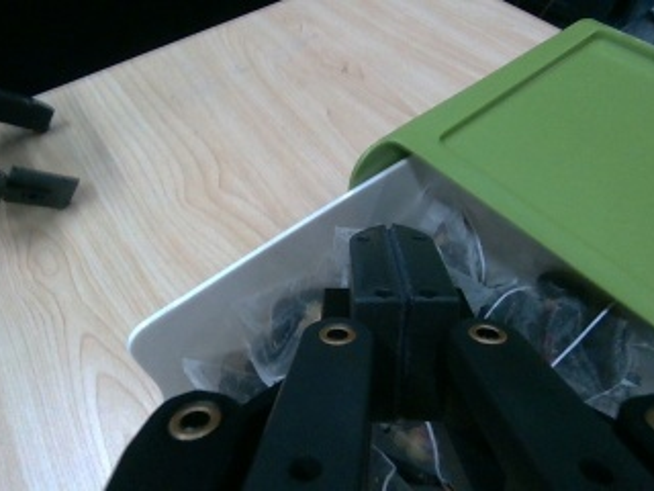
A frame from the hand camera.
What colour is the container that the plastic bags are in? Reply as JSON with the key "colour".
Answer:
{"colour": "white"}
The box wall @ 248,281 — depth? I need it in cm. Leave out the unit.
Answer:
15.1
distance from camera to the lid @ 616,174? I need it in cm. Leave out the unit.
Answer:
14.3
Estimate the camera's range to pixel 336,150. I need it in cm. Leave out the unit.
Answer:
33.4
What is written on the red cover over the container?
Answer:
The cover is green, with no visible writing.
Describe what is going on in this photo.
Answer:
A black robot gripper with its fingers together is positioned over an open container on a table with a wood-grain surface. The container holds clear plastic bags with dark items inside, and a cover lies over part of it. At the left edge, the tips of two other dark objects can be seen above the table.
